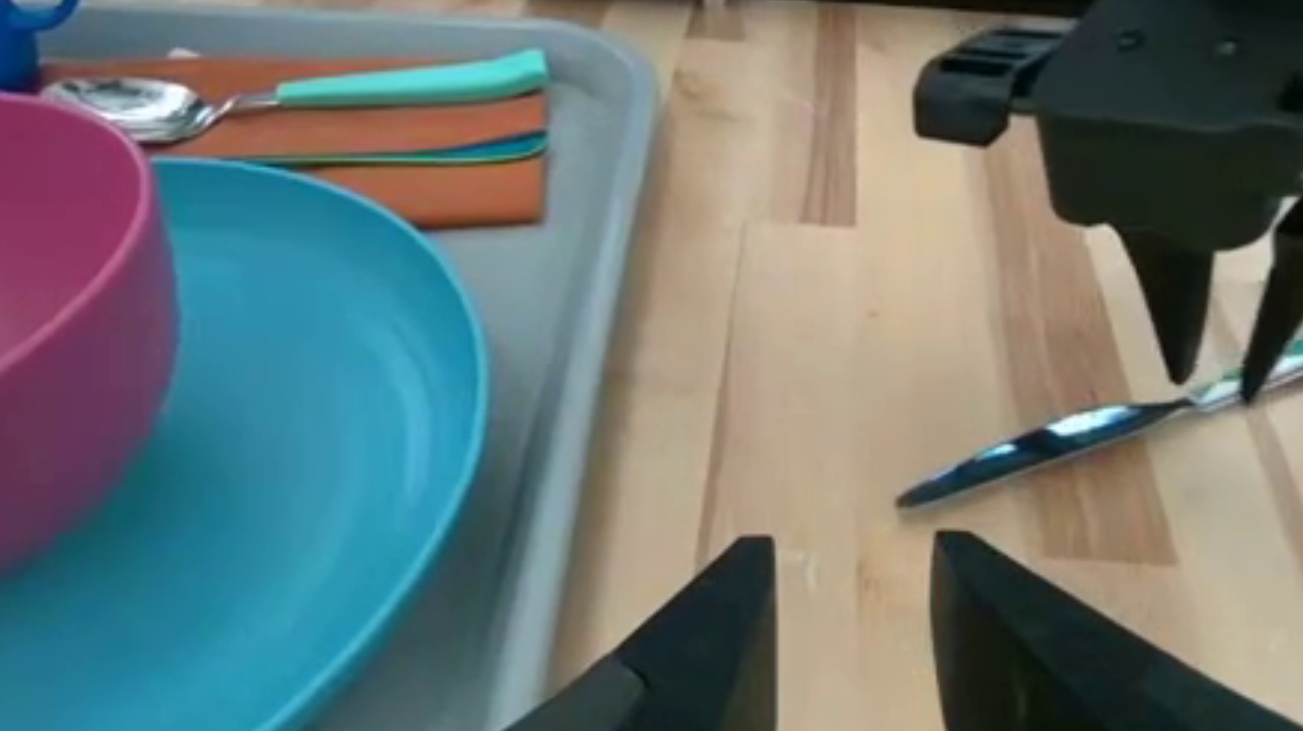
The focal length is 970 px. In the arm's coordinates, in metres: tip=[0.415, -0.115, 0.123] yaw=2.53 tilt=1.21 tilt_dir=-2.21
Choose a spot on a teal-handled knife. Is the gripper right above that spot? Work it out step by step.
Teal-handled knife: pixel (1092, 428)
Spot straight below the gripper: below the picture
Gap right in the picture: about 0.095 m
Gap up in the picture: about 0.152 m
Picture right, in the arm's axes = (cos(yaw), sin(yaw)) = (cos(2.53), sin(2.53)) = (-0.819, 0.574)
Picture up, in the arm's axes = (-sin(yaw), cos(yaw)) = (-0.574, -0.819)
Move = gap right * picture right + gap up * picture up = 0.095 * (-0.819, 0.574) + 0.152 * (-0.574, -0.819) = (-0.165, -0.070) m
Goal = tip + move = (0.415, -0.115) + (-0.165, -0.070) = (0.250, -0.185) m
Length of the move = sqrt((-0.165)^2 + (-0.070)^2) = 0.179 m
Lined up (within 0.02 m)? 0.179 >= 0.02, so no
